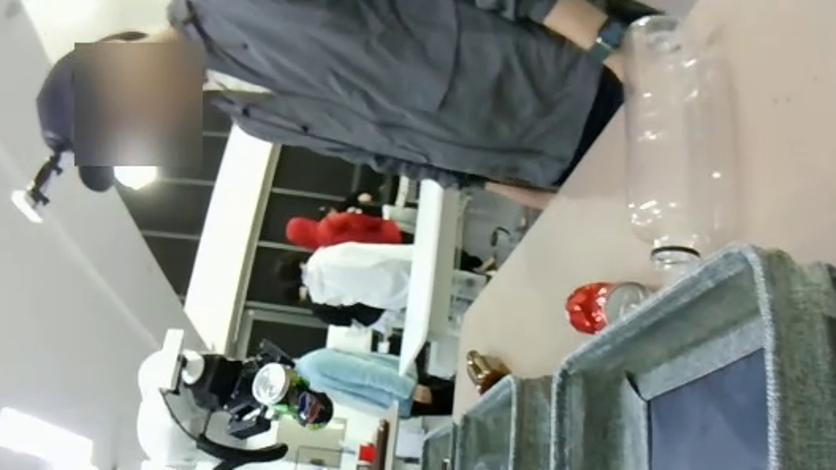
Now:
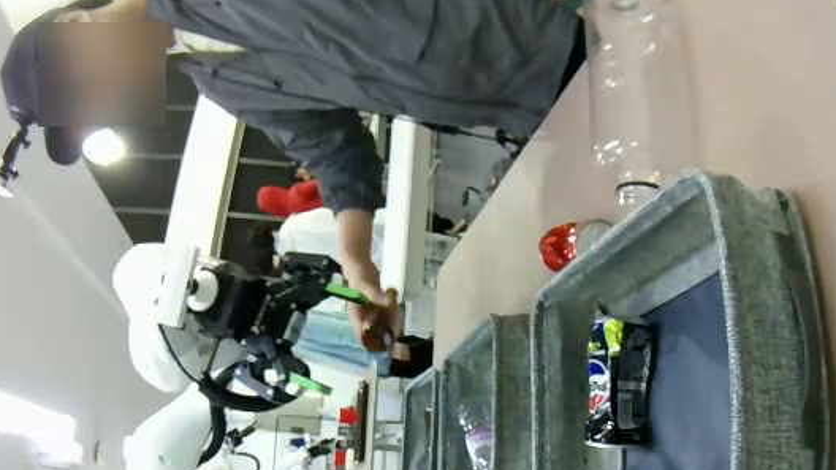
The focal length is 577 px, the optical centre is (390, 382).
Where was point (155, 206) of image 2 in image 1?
[185, 231]
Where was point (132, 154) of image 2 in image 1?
[163, 178]
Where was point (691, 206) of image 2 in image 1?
[733, 280]
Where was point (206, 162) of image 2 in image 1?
[237, 190]
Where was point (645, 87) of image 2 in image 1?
[685, 142]
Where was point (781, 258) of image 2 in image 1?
[831, 347]
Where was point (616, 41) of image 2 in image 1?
[656, 89]
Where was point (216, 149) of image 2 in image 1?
[247, 177]
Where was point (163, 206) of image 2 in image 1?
[193, 232]
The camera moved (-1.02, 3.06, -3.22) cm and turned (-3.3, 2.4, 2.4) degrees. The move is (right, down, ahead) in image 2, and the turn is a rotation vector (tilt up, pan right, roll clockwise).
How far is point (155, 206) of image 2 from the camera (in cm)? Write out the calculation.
In image 1: (185, 231)
Lens distortion: too large to triangulate
Depth: about 526.5 cm
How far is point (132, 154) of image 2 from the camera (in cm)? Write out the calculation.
In image 1: (163, 178)
Lens distortion: too large to triangulate
Depth: about 520.5 cm
